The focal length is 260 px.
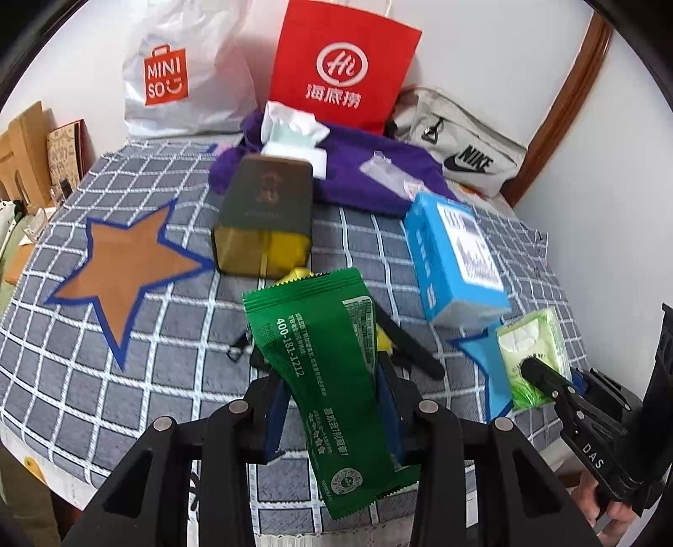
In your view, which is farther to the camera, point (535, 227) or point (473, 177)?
point (535, 227)

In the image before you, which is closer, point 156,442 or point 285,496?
point 156,442

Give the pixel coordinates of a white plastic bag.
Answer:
(181, 76)

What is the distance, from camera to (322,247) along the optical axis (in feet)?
0.892

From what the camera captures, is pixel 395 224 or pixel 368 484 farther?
pixel 395 224

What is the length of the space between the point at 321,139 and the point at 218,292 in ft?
0.922

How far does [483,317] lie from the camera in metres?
0.238

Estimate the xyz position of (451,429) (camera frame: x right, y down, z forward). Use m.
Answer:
(0.036, 0.041, 0.064)

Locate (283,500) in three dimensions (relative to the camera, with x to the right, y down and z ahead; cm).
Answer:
(-3.3, 14.4, 13.3)

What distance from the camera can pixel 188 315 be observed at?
191 millimetres

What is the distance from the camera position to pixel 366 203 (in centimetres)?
30.5

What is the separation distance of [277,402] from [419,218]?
0.265 m

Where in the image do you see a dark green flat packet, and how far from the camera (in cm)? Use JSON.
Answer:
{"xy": [324, 379], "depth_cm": 10.4}

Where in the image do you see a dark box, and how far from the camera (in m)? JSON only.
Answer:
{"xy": [265, 211], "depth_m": 0.192}

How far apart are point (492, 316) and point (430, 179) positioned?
0.936ft

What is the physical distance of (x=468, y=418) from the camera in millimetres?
205

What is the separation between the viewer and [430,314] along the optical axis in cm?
24.7

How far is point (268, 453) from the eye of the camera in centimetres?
6.6

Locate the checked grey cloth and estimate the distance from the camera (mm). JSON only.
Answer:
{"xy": [177, 333], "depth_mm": 179}

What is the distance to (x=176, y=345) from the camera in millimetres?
174

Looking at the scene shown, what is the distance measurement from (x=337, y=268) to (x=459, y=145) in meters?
0.403

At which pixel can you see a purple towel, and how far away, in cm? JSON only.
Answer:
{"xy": [359, 177], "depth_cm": 36.4}
